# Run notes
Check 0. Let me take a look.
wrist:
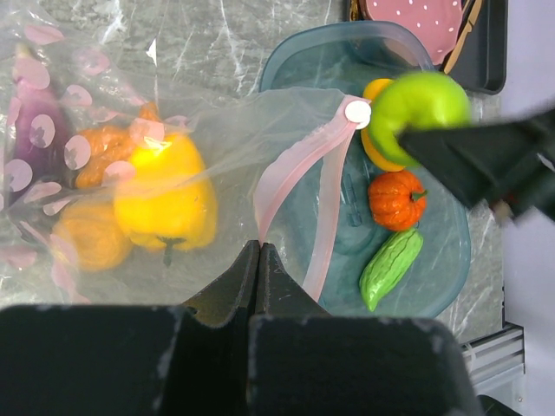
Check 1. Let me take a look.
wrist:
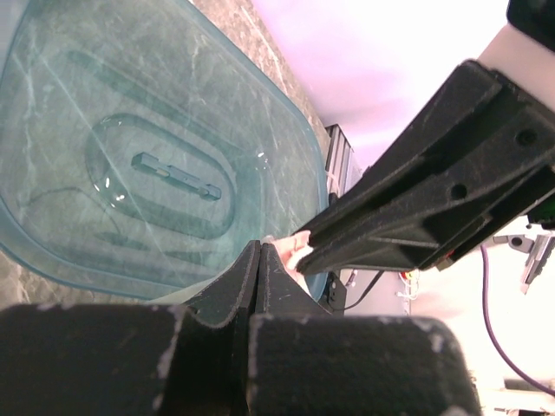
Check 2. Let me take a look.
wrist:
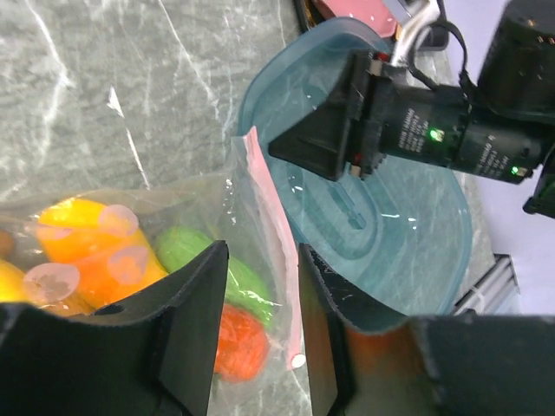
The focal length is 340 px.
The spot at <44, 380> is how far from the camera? approximately 39 mm
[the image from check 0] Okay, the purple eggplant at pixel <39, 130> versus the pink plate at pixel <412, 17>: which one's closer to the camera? the purple eggplant
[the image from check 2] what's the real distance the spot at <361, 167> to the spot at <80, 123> approximately 234 mm
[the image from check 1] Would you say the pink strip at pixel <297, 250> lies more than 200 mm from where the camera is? no
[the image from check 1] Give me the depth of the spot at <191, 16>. approximately 416 mm
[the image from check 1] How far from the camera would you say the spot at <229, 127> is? approximately 437 mm
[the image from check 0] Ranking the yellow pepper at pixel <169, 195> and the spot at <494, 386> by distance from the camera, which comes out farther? the spot at <494, 386>
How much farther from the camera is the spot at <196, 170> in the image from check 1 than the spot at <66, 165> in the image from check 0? 76 mm
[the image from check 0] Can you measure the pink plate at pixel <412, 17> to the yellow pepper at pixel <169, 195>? approximately 450 mm
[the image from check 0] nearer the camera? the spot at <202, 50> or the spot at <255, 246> the spot at <255, 246>
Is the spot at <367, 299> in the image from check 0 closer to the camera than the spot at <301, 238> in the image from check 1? no
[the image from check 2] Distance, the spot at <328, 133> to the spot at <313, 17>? approximately 240 mm
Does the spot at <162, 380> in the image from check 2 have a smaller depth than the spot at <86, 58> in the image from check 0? yes
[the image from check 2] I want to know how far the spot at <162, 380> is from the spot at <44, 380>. approximately 32 mm
